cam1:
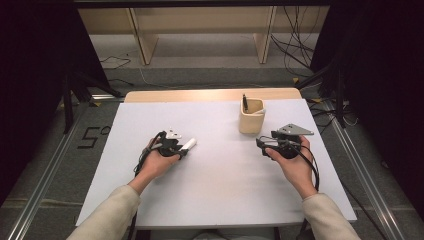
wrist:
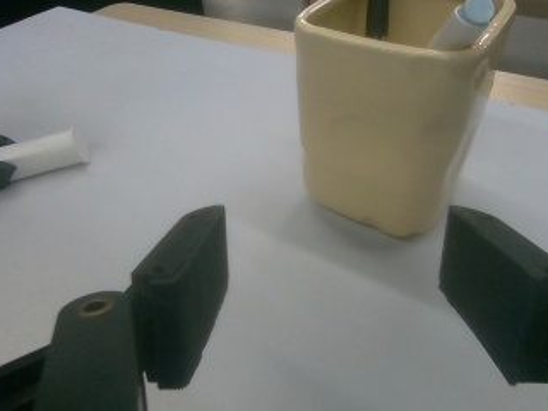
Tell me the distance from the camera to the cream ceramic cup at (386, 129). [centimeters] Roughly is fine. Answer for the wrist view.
16
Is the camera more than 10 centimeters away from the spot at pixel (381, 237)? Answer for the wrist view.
Yes.
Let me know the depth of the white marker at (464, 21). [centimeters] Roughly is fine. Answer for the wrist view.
12
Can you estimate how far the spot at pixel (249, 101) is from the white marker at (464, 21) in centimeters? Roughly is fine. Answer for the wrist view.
23
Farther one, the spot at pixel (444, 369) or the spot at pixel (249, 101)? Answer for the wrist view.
spot at pixel (249, 101)
